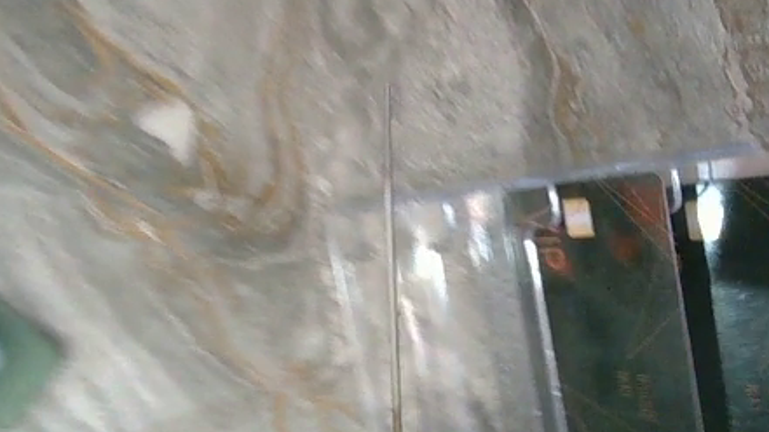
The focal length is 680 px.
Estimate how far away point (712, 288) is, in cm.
18.6
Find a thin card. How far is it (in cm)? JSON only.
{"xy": [605, 262], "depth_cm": 19.9}
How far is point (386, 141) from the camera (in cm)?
25.8
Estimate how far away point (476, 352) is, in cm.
27.1
